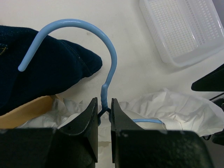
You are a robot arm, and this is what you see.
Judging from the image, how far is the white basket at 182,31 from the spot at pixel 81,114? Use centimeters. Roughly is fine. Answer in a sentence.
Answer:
The white basket at 182,31 and the spot at pixel 81,114 sit about 67 cm from each other.
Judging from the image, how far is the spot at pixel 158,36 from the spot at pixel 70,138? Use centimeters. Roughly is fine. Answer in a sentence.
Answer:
The spot at pixel 158,36 and the spot at pixel 70,138 sit about 56 cm from each other.
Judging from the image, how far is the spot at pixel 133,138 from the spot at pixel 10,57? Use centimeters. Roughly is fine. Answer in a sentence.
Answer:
The spot at pixel 133,138 and the spot at pixel 10,57 sit about 13 cm from each other.
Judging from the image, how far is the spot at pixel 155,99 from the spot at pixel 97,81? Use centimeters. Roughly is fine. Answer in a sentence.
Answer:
The spot at pixel 155,99 and the spot at pixel 97,81 sit about 33 cm from each other.
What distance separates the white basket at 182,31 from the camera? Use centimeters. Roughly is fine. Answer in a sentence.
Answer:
The white basket at 182,31 sits 61 cm from the camera.
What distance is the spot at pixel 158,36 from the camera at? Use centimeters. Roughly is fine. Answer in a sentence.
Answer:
Looking through the camera, the spot at pixel 158,36 is about 53 cm away.
